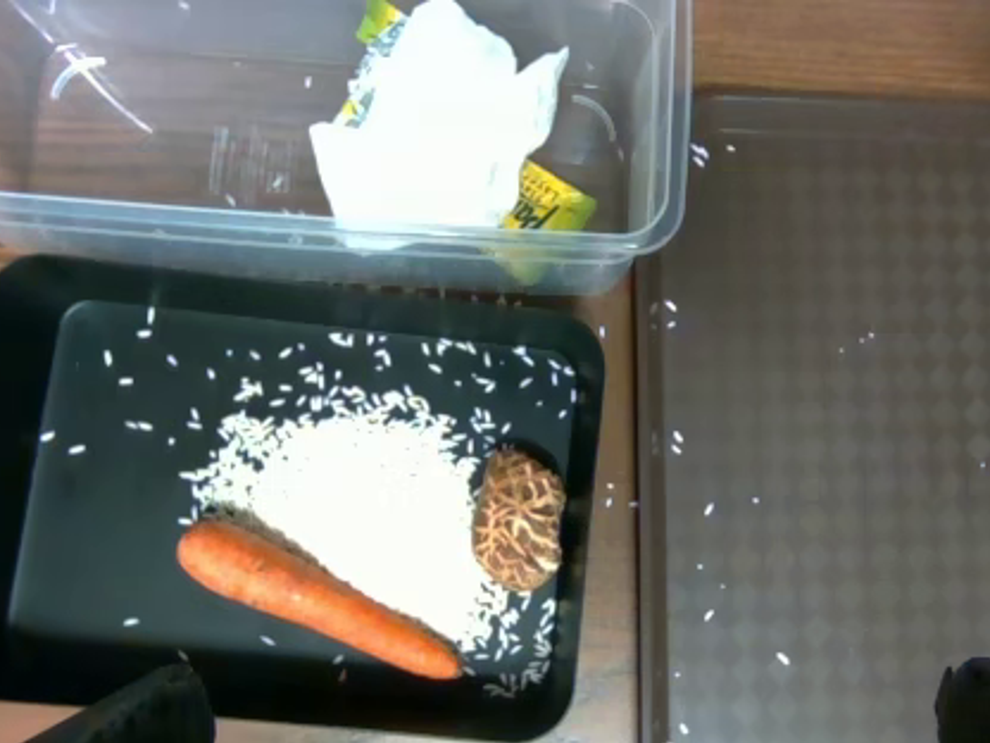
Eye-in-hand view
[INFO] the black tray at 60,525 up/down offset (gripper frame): down: 12.4 cm
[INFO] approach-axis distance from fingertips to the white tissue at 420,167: 28.7 cm
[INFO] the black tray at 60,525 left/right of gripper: left
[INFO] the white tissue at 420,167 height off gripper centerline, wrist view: up: 2.5 cm
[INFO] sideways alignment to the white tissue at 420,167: left: 6.9 cm
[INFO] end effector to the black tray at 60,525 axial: 22.8 cm
